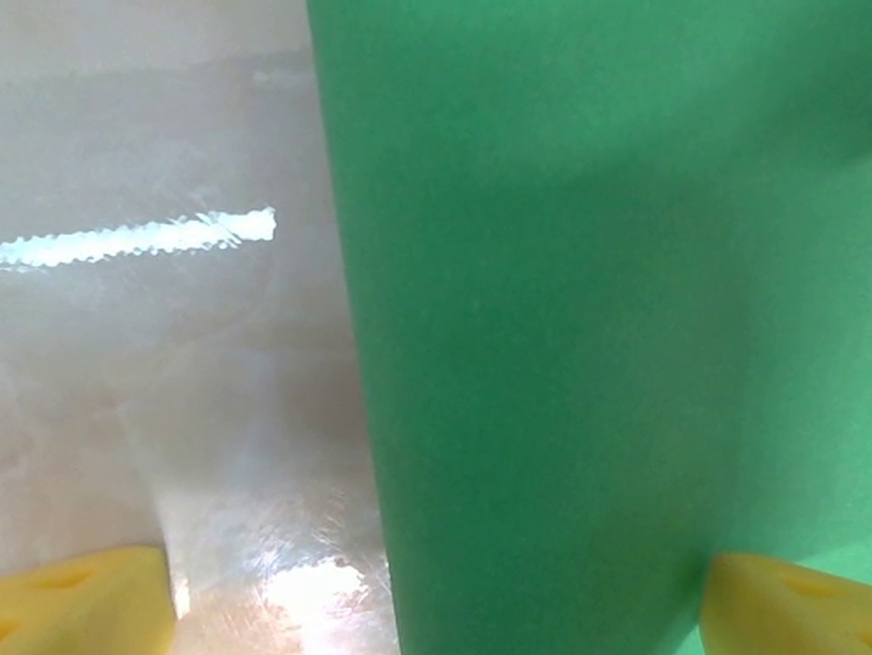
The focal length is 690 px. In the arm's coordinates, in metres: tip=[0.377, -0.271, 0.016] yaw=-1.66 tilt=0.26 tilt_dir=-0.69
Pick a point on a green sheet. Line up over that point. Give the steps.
Green sheet: pixel (668, 153)
Where the gripper would land: (439, 581)
Error right in the picture ≈ 0.026 m
Error up in the picture ≈ 0.057 m
Picture right, in the arm's axes = (cos(yaw), sin(yaw)) = (cos(-1.66), sin(-1.66)) = (-0.089, -0.996)
Picture up, in the arm's axes = (-sin(yaw), cos(yaw)) = (0.996, -0.089)
Move = error right × picture right + error up × picture up = 0.026 × (-0.089, -0.996) + 0.057 × (0.996, -0.089) = (0.054, -0.031) m
Target = tip + move = (0.377, -0.271) + (0.054, -0.031) = (0.431, -0.302) m
Distance to move = √(0.054² + (-0.031)²) = 0.062 m
Lined up already (within 0.02 m)? 0.062 ≥ 0.02, so no
